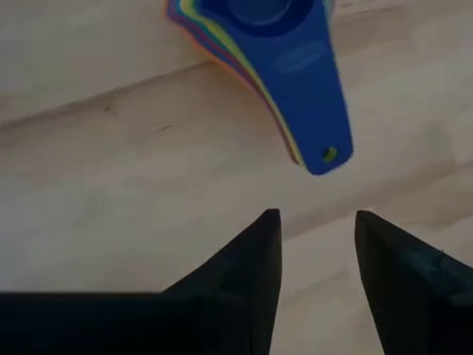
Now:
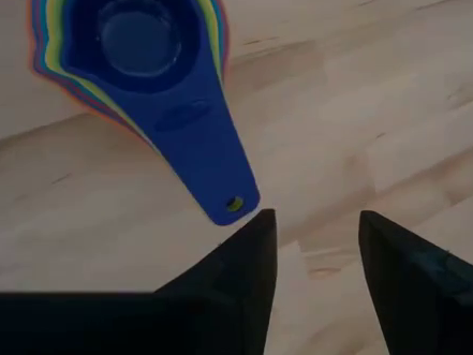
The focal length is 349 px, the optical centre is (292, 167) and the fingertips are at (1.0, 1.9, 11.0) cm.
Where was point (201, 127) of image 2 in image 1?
[308, 73]
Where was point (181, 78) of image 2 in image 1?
[295, 24]
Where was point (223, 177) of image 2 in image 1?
[323, 125]
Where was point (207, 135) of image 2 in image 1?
[313, 81]
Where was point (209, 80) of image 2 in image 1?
[320, 27]
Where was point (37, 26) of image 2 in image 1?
out of view
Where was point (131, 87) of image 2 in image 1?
[250, 31]
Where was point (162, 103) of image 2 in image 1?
[277, 47]
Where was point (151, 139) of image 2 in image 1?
[264, 81]
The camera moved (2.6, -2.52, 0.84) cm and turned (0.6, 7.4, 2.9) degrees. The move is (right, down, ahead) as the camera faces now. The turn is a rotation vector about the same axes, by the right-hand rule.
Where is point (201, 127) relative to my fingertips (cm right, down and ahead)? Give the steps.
Same point in image 1: (308, 73)
Lens distortion: small
With the camera's turn undone = (308, 73) rotated by (-0.6, -7.4, -2.9) degrees = (258, 77)
Shift in x = 258 - 201 = 57 px
Pixels from centre = 258 - 292 = -34 px
Depth = (focal length · move right - pixels from centre · move ahead) / shift = (349 · 2.6 - (-34) · 0.84) / 57 = (907.4 - (-28.56)) / 57 = 935.96 / 57 = 16.4 cm
Right of the camera = (x - centre x) · depth / focal length = (201 - 292) · 16.4 / 349 = -4.3 cm
Down from the camera = (y - centre y) · depth / focal length = (127 - 167) · 16.4 / 349 = -1.9 cm
Offset = (right, down, depth) - fingertips = (-4.3, -1.9, 16.4) - (1.0, 1.9, 11.0) = (-5.3, -3.8, 5.4) cm
Between the fingers? no
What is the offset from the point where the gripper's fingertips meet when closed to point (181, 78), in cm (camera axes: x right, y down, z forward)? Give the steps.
Same point in image 1: (295, 24)
Lens distortion: small
With the camera's turn undone = (295, 24) rotated by (-0.6, -7.4, -2.9) degrees = (243, 28)
Shift in x = 243 - 181 = 62 px
Pixels from centre = 243 - 292 = -49 px
Depth = (focal length · move right - pixels from centre · move ahead) / shift = (349 · 2.6 - (-49) · 0.84) / 62 = (907.4 - (-41.16)) / 62 = 948.56 / 62 = 15.3 cm
Right of the camera = (x - centre x) · depth / focal length = (181 - 292) · 15.3 / 349 = -4.9 cm
Down from the camera = (y - centre y) · depth / focal length = (78 - 167) · 15.3 / 349 = -3.9 cm
Offset = (right, down, depth) - fingertips = (-4.9, -3.9, 15.3) - (1.0, 1.9, 11.0) = (-5.9, -5.8, 4.3) cm
Between the fingers? no
